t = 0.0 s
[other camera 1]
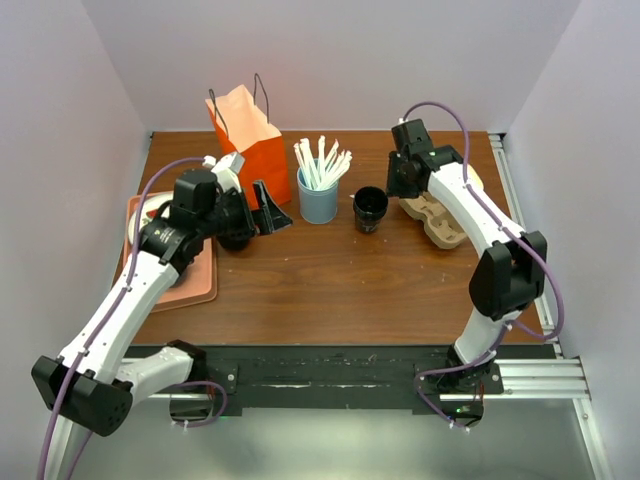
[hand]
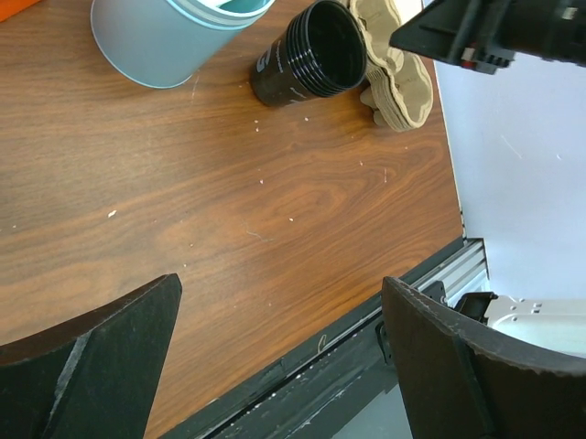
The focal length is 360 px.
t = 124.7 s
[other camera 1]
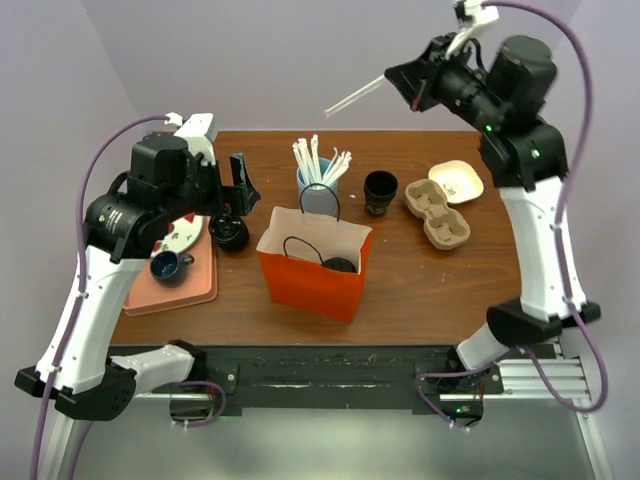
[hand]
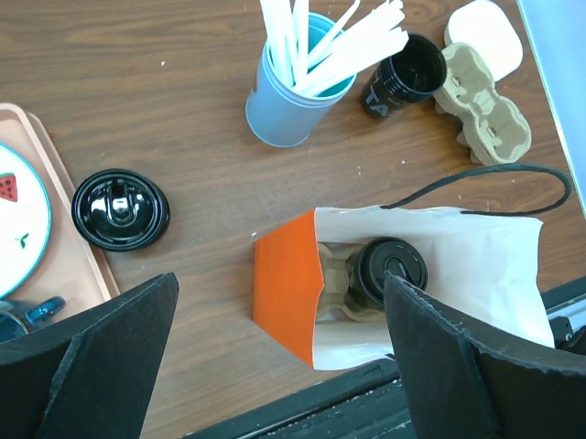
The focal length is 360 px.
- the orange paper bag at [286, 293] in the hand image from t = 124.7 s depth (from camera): 0.31 m
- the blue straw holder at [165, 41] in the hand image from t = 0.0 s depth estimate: 0.28 m
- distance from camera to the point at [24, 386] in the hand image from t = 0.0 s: 0.06 m
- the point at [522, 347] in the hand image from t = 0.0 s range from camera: 0.08 m
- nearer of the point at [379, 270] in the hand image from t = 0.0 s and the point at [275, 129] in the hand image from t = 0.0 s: The point at [275, 129] in the hand image from t = 0.0 s
